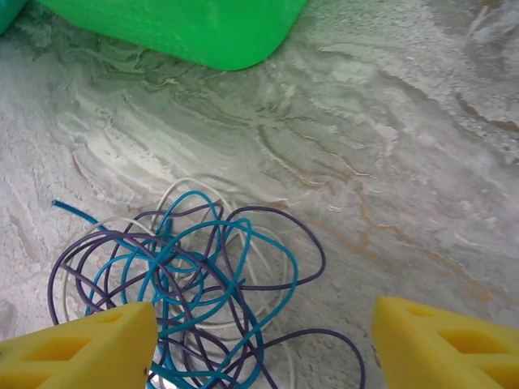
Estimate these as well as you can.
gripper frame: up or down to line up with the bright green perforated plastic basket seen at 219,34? up
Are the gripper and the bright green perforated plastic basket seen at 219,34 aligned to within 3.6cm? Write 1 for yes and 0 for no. 0
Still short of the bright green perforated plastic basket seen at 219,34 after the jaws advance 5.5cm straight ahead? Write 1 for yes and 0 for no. 1
